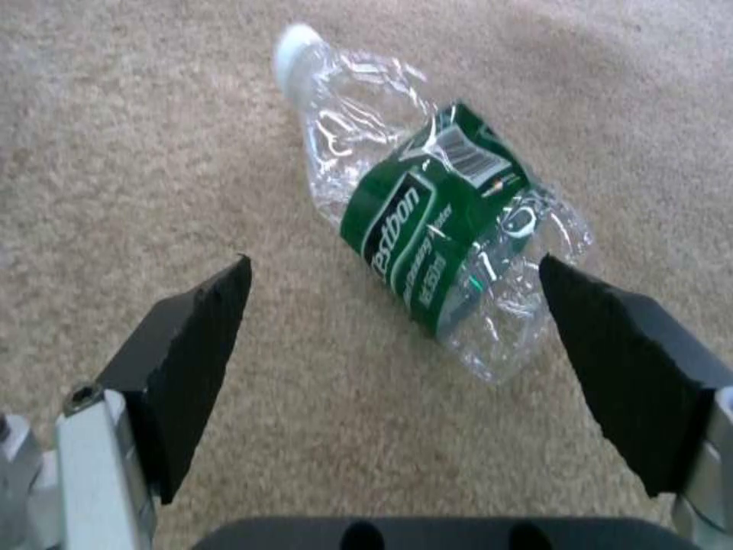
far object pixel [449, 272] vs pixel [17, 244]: pixel [17, 244]
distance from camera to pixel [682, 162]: 0.27 metres
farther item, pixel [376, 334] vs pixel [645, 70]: pixel [645, 70]
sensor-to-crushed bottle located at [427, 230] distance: 0.14 metres
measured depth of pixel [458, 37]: 0.34 metres
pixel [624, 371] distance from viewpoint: 0.09 metres
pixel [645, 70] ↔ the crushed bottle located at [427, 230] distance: 0.35 metres
